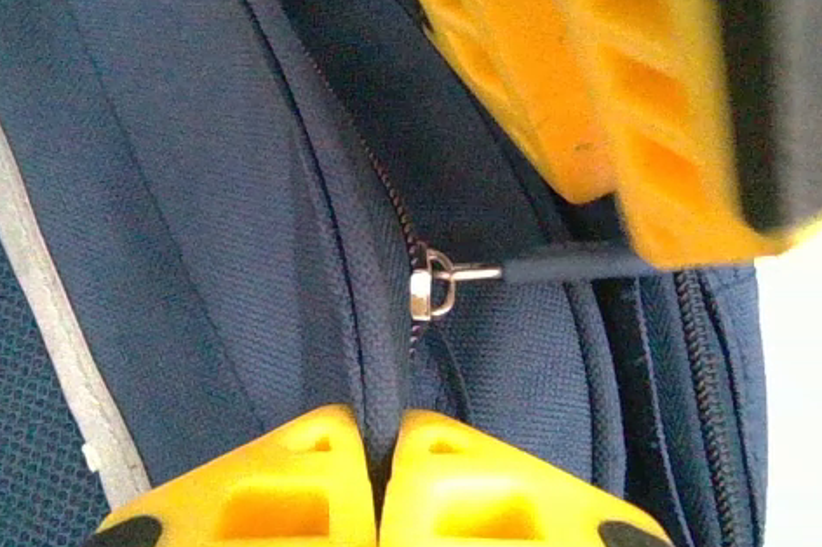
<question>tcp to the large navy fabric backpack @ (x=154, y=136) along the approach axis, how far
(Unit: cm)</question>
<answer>4.1 centimetres.</answer>
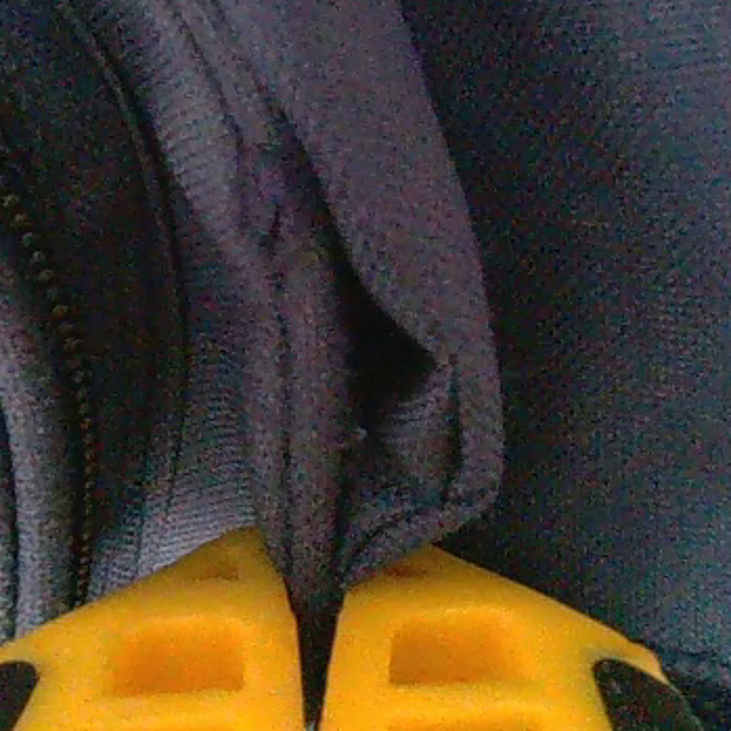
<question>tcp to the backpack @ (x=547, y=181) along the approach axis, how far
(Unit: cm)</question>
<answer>1.2 centimetres.</answer>
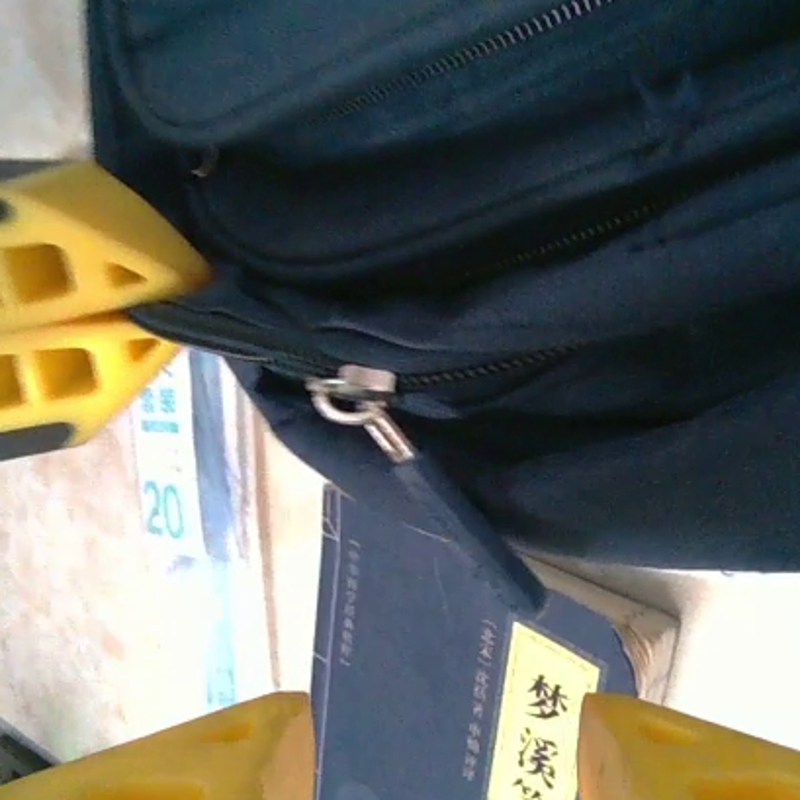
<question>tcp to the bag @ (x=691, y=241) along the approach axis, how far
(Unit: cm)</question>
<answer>6.4 centimetres.</answer>
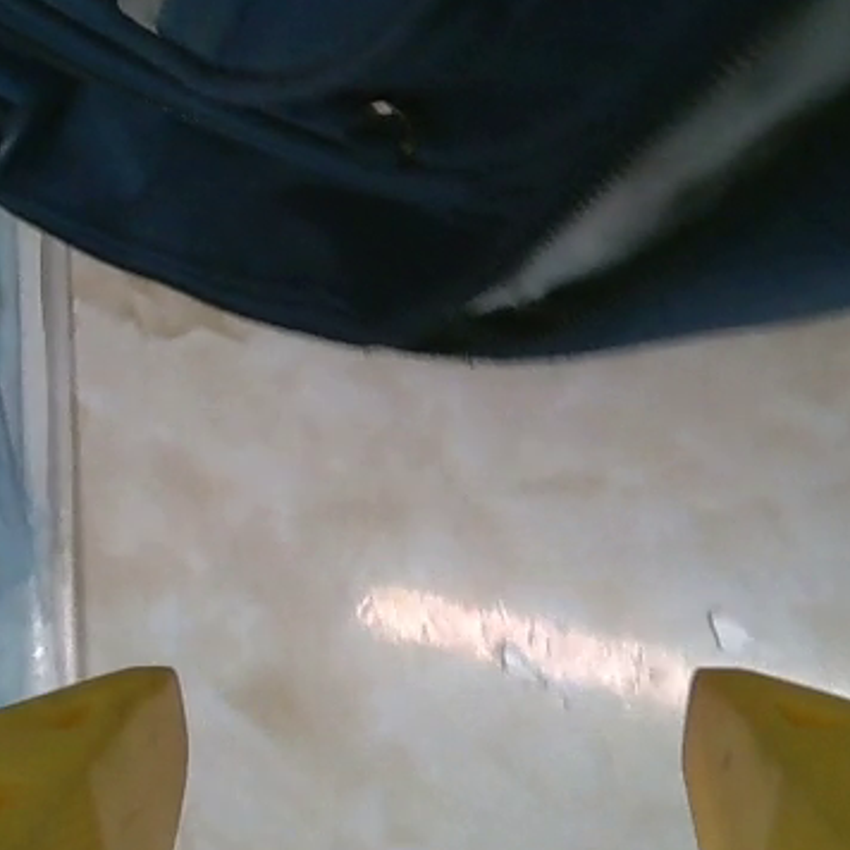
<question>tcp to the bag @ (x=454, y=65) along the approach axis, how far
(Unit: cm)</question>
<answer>7.9 centimetres.</answer>
